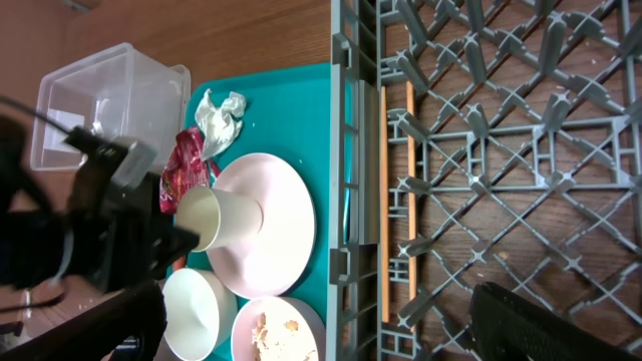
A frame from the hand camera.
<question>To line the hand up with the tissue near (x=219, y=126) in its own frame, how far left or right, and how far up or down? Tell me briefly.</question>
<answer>Move 142 mm to the left and 52 mm down.</answer>
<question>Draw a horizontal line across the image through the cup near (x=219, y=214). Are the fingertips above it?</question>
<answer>No.</answer>
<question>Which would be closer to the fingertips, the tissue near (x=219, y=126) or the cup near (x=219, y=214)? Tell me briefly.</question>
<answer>It's the cup.</answer>
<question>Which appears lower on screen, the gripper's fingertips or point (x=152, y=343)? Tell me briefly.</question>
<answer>Point (x=152, y=343) is lower in the picture.</answer>
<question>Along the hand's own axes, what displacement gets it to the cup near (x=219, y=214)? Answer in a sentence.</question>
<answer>Move 113 mm to the left, 116 mm down and 244 mm forward.</answer>
